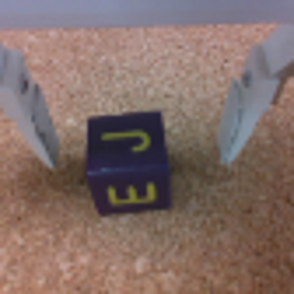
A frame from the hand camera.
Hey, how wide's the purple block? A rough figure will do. 3 cm.
